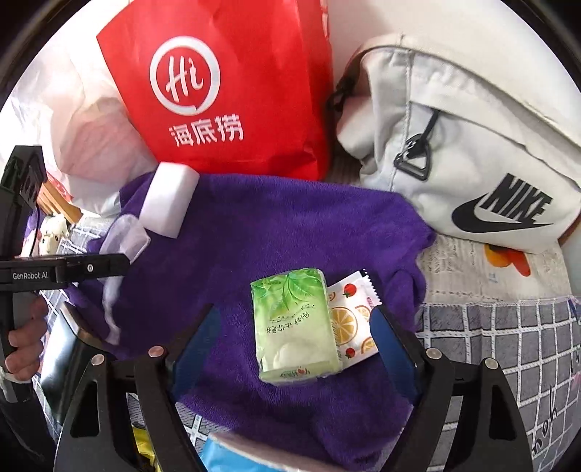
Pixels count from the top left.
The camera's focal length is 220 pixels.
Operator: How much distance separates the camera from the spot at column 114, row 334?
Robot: 145mm.
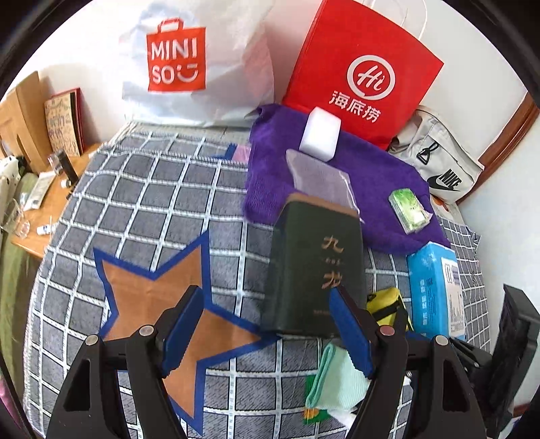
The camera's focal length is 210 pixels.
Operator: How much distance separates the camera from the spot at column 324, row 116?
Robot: 284mm.
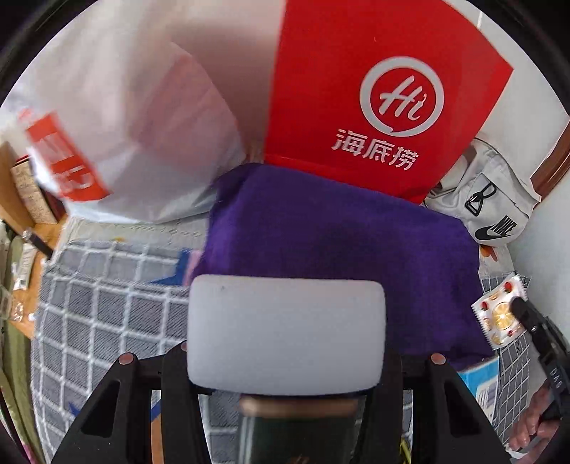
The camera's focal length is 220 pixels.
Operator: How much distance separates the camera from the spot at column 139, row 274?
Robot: 185mm.
